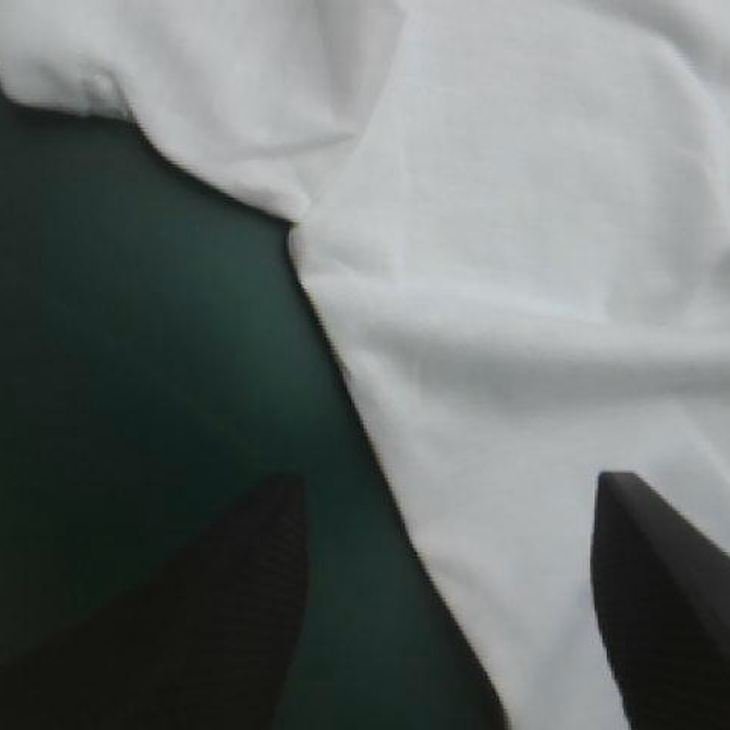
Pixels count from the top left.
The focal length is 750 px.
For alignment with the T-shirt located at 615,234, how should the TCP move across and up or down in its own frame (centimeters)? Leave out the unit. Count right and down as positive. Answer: (4.6, -2.2)
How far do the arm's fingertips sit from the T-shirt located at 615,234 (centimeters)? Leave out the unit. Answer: 11.6
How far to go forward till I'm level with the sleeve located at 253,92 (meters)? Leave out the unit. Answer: 0.085
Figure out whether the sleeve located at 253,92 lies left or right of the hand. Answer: left
